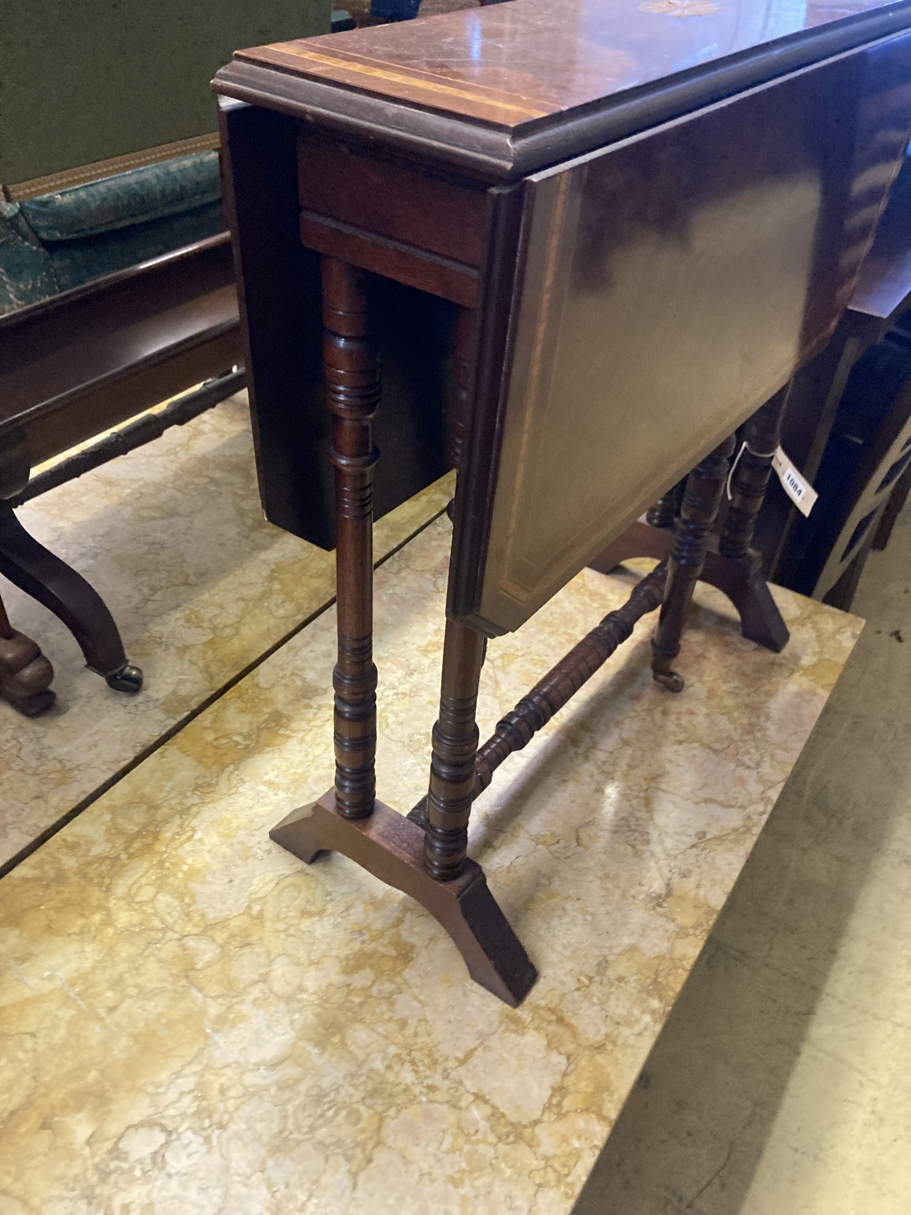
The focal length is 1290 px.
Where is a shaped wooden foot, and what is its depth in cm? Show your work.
Pixel: (411, 877)
Endpoints: (304, 807), (537, 975)
Size in the image = √((537 - 304)² + (975 - 807)²) = 287 px
Actual size ≈ 29.0 cm
Distance from the camera = focal length × actual size / size in the image = 1290 × 29.0 / 287 = 130.3 cm
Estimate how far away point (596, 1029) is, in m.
1.288
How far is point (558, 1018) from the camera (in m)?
1.296
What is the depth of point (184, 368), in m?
1.625
